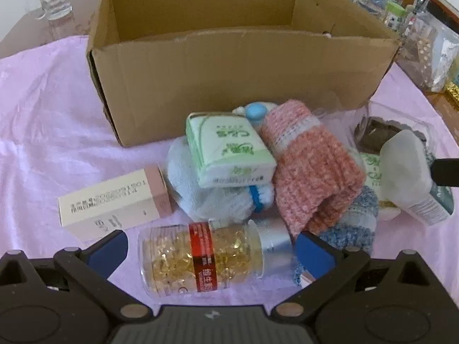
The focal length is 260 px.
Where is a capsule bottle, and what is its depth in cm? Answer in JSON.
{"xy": [212, 260], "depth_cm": 14.3}
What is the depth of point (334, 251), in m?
0.100
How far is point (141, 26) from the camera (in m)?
0.333
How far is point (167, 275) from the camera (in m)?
0.140
